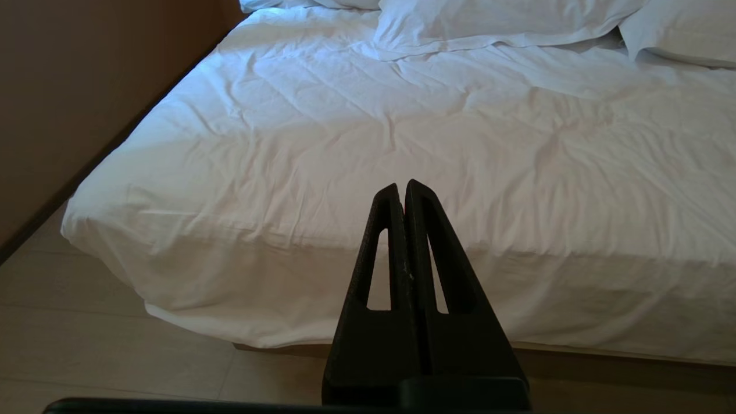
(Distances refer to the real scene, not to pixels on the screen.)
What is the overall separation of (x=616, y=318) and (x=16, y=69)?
2.01m

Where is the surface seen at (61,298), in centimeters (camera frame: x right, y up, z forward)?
(-102.6, -30.6, 123.4)

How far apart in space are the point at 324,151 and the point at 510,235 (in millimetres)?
345

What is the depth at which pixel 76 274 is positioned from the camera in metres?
1.29

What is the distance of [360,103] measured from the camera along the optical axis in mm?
801

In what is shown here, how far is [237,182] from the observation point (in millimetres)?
623

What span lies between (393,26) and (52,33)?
144.4 centimetres

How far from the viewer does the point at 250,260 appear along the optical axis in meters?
0.61

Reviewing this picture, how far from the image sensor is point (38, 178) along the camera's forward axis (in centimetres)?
151.0

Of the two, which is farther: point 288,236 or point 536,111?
point 536,111

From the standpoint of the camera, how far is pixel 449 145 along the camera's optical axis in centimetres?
68.5

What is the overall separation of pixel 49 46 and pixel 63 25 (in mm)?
118

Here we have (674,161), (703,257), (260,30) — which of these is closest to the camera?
(703,257)

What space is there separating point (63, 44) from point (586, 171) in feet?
6.48

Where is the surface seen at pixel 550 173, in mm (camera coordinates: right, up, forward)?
(296, 55, 616)

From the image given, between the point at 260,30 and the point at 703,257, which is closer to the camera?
the point at 703,257

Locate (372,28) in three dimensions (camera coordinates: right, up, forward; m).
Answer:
(0.011, 0.531, 1.119)

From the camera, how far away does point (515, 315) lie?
0.60 meters

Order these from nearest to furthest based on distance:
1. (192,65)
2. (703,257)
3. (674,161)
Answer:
(703,257), (674,161), (192,65)

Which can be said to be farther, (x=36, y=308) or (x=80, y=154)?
(x=80, y=154)

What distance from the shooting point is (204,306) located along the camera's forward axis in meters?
0.71

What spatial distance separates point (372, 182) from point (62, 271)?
130.8 cm

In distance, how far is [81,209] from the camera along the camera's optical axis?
2.103 feet
